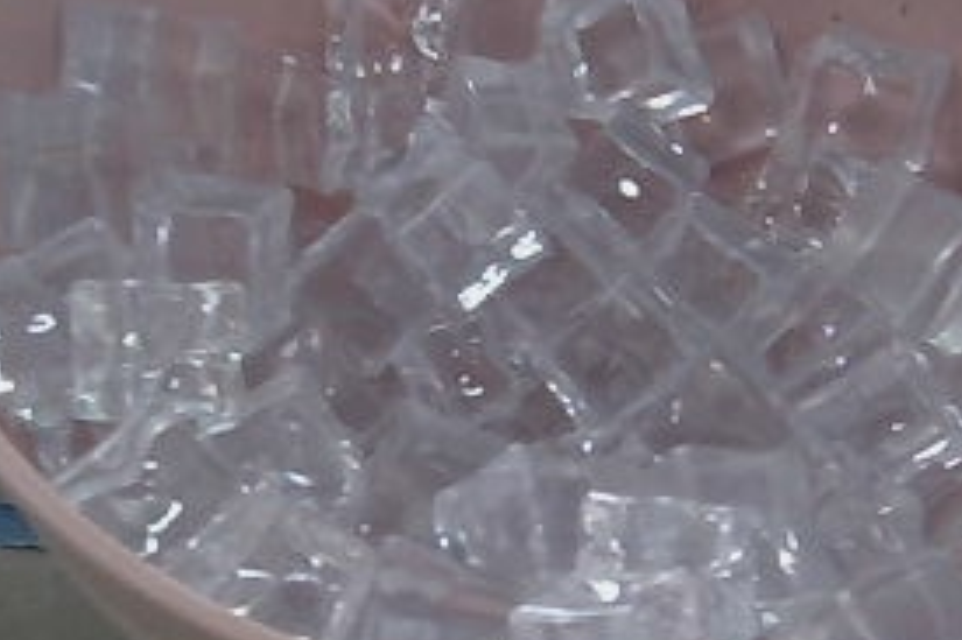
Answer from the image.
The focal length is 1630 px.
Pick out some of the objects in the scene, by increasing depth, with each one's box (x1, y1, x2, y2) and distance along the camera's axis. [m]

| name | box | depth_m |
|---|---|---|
| clear ice cube | [56, 409, 234, 567] | 0.221 |
| clear ice cube | [66, 276, 252, 420] | 0.237 |
| clear ice cube | [133, 168, 294, 336] | 0.257 |
| clear ice cube | [787, 24, 952, 171] | 0.297 |
| clear ice cube | [675, 10, 787, 164] | 0.305 |

